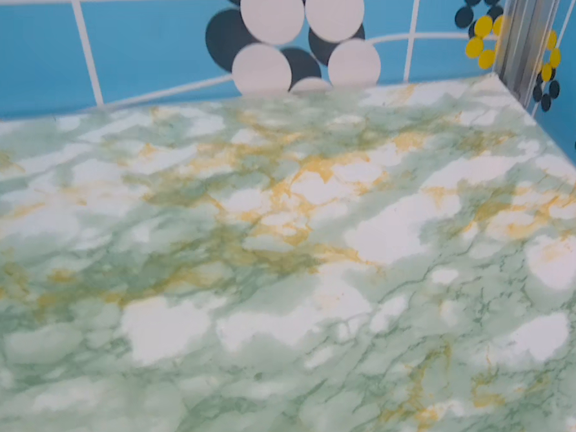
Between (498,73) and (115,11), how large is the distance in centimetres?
36.3

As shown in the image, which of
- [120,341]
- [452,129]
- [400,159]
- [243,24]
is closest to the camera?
[120,341]

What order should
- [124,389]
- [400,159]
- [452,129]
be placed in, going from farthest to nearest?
[452,129] → [400,159] → [124,389]

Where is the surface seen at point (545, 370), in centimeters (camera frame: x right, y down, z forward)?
(13.7, 7.7, 20.4)

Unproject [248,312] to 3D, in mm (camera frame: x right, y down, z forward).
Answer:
(-20, 52, 251)

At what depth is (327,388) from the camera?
0.700 ft

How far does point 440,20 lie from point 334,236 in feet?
0.861

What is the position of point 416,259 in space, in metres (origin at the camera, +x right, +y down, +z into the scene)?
(0.083, 0.027, 0.267)

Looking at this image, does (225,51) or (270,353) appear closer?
(270,353)

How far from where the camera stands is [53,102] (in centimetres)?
43.4

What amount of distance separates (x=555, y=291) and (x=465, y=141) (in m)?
0.158

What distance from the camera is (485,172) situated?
0.325m

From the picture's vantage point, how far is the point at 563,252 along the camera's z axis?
0.854 ft

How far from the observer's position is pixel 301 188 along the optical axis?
32.5cm

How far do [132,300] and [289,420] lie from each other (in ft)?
0.377

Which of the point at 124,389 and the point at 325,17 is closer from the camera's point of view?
the point at 124,389

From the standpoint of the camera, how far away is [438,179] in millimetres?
323

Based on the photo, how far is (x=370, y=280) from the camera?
0.259 metres

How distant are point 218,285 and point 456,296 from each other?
142mm

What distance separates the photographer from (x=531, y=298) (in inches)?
9.35

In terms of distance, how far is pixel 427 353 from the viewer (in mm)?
220

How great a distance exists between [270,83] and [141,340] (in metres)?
0.270

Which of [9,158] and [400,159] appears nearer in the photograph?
[400,159]
